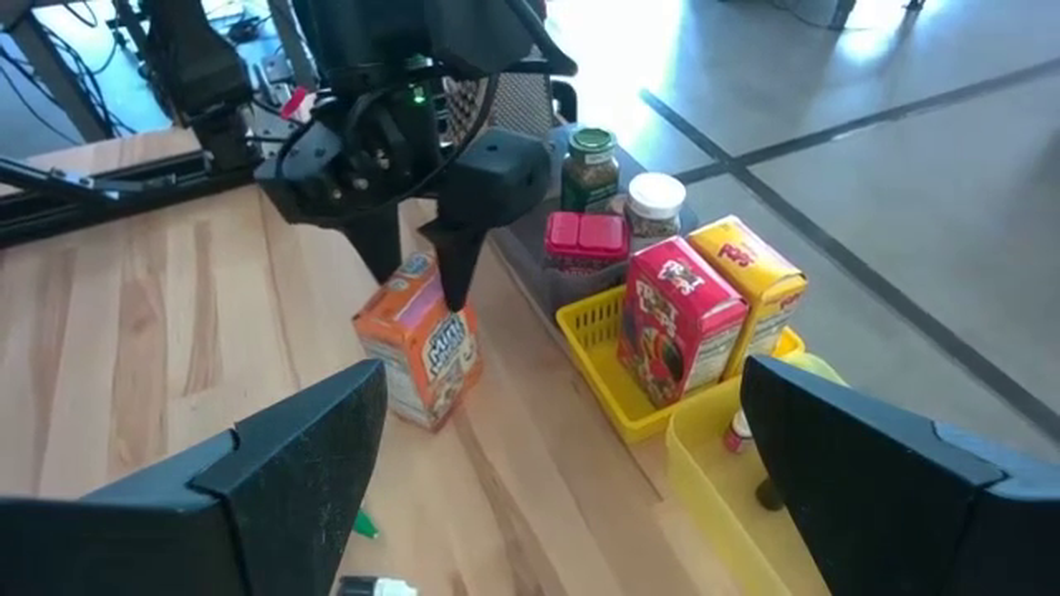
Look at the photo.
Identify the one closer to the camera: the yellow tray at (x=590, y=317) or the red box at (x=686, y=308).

The red box

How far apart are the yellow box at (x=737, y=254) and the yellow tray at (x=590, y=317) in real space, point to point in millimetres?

125 mm

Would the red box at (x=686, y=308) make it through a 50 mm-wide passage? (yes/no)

No

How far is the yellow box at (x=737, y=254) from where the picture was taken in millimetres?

355 mm

